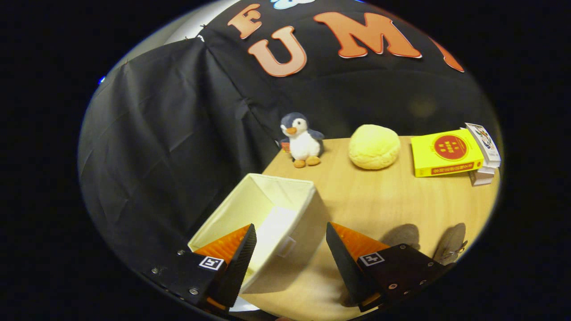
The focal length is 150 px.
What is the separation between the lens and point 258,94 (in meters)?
0.839

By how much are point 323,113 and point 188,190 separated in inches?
36.14

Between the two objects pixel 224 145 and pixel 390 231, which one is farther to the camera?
pixel 224 145

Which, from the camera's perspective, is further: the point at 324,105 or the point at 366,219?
the point at 324,105

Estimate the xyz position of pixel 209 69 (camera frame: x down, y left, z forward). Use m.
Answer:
(-0.804, 0.578, 0.704)

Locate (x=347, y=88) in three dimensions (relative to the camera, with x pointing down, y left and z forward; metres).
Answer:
(-0.388, -0.247, 0.512)

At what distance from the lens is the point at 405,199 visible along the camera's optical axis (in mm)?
283

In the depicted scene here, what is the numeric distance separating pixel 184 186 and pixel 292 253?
31.50 inches

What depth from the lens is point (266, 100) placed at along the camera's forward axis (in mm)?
852

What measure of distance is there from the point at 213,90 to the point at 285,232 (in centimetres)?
106.0

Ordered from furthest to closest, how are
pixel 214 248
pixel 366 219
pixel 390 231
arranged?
pixel 366 219 > pixel 390 231 > pixel 214 248

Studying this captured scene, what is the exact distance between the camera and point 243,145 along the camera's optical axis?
0.951m

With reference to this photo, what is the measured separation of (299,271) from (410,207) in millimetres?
319

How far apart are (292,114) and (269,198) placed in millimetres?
345

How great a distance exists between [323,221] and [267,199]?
0.188 m

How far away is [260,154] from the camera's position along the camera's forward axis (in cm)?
105.4

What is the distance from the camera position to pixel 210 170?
83.6cm

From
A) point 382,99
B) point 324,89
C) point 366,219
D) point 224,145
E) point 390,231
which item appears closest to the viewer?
point 390,231

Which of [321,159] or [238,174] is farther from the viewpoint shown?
[238,174]

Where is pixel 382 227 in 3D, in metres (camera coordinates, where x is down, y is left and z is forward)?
(0.165, -0.216, 0.266)

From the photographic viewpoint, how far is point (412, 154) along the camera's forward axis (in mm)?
370

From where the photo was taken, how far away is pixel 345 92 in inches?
21.02

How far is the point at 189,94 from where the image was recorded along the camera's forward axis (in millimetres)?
689
